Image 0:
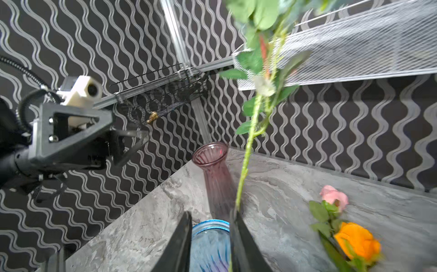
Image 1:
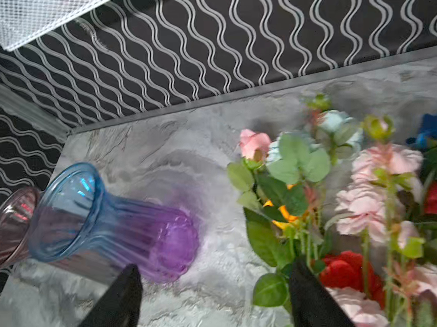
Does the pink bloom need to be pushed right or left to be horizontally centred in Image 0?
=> left
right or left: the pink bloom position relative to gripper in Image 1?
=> right
